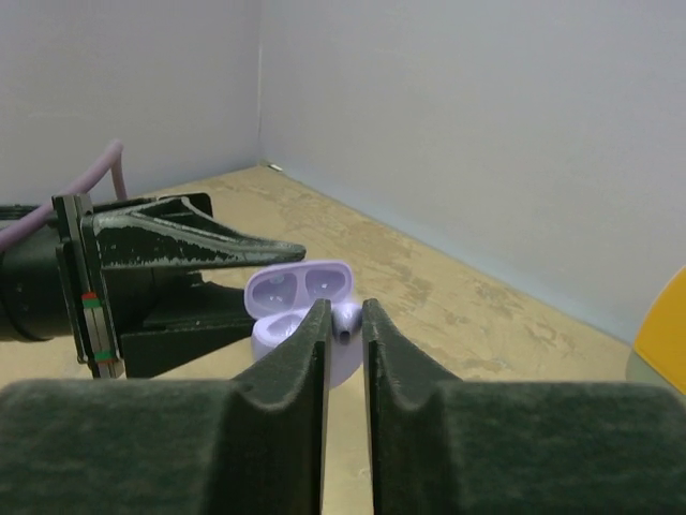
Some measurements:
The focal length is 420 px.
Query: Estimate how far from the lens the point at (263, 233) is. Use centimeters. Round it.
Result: It's about 59 cm away.
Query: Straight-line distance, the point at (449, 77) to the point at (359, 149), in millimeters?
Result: My estimate is 188 mm.
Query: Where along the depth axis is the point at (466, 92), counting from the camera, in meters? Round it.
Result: The camera is 0.53 m from the point at (466, 92).
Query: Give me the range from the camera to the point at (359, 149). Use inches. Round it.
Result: 27 in.
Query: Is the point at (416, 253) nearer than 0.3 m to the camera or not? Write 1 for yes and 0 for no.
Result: 0
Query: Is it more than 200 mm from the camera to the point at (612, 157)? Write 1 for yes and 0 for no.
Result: 1
